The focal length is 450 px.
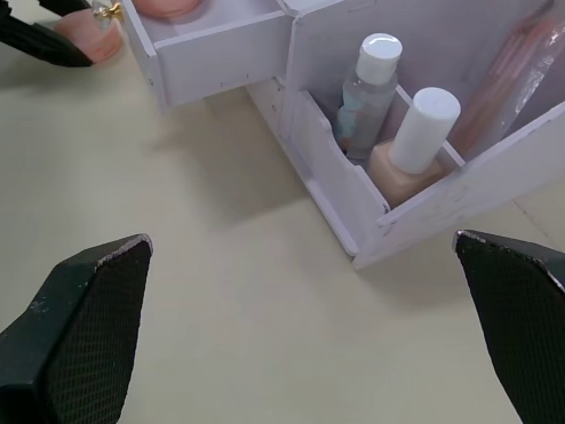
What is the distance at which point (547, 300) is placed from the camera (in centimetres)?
7.3

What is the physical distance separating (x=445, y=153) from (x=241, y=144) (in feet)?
0.519

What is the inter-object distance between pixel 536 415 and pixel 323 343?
0.212 metres

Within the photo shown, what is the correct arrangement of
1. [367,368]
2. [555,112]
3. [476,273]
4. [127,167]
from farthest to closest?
[127,167], [367,368], [555,112], [476,273]

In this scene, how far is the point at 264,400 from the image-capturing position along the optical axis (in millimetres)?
262

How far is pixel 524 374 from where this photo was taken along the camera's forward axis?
79mm

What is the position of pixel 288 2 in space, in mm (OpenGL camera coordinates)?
(4, 120, -254)

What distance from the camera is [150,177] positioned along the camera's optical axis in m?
0.328

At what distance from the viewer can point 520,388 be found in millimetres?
81

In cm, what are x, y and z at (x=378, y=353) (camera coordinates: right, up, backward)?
(5.9, -8.8, -28.2)

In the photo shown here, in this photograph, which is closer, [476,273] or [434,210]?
[476,273]

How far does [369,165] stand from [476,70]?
0.136 m

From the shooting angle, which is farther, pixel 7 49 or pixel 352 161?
pixel 7 49

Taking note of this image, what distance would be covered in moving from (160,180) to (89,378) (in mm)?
272

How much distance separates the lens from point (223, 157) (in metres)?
0.344

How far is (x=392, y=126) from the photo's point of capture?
289 millimetres

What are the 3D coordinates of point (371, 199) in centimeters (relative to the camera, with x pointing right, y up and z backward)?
(5.1, 0.8, -26.3)

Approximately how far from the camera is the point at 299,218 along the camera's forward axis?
32.4cm

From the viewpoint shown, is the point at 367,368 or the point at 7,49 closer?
the point at 367,368

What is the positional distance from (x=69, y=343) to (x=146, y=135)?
1.003ft

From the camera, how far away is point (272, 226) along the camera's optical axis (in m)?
0.319

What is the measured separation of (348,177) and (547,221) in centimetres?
17.4

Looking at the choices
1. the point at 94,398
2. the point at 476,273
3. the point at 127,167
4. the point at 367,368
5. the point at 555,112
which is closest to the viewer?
the point at 94,398
